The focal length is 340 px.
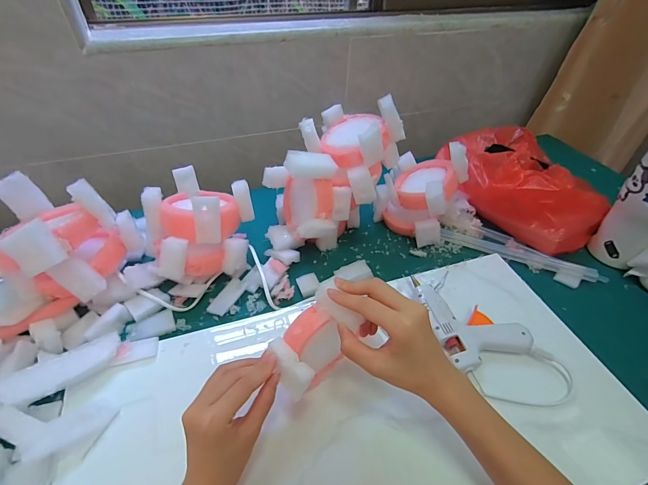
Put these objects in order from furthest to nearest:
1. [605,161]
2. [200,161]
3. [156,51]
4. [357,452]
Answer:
[605,161] → [200,161] → [156,51] → [357,452]

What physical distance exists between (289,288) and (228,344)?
107 mm

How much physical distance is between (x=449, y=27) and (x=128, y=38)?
612 mm

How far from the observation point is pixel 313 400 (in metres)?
0.371

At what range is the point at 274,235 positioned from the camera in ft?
1.696

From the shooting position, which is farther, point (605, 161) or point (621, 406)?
point (605, 161)

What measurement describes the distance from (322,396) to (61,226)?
1.102 feet

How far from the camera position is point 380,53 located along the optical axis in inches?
27.42

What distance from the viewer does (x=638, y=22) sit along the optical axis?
71.6cm

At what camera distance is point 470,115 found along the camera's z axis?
2.885 feet

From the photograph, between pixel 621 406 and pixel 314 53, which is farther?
pixel 314 53

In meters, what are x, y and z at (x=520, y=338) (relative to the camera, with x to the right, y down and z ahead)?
(0.236, 0.115, 0.412)

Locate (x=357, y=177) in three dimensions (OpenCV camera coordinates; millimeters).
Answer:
(45, -87, 458)

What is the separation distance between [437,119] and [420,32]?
0.703 ft

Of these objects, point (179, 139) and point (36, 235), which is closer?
point (36, 235)

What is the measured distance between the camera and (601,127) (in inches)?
32.13

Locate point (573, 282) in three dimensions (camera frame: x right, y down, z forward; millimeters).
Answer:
(371, 59, 510)

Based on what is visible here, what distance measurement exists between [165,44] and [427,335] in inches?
23.63

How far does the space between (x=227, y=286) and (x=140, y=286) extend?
0.361 ft

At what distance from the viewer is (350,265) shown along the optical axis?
1.665ft

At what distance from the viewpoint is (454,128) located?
2.923 ft

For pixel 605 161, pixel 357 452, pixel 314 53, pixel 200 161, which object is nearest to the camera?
pixel 357 452

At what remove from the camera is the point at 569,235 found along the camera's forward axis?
1.761ft
